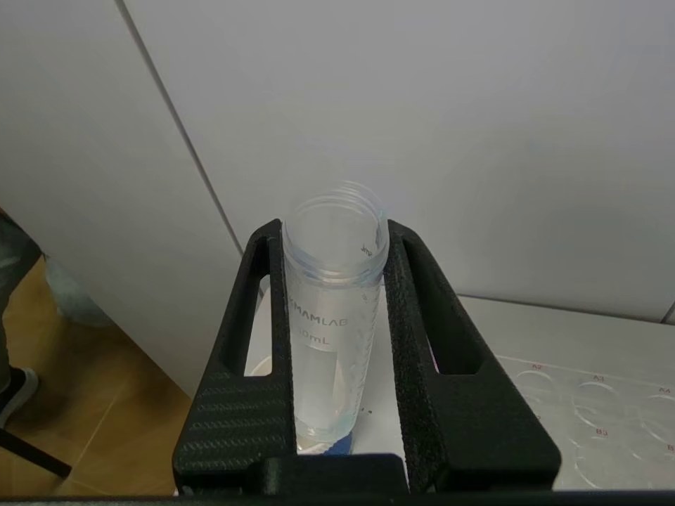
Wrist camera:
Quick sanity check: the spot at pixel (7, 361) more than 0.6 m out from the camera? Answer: Yes
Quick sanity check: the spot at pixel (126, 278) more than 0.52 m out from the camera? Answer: Yes
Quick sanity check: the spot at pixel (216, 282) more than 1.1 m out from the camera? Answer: No
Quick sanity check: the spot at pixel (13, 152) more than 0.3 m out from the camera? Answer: Yes
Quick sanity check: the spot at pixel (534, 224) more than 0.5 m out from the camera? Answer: No
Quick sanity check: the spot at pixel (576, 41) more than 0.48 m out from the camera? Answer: No
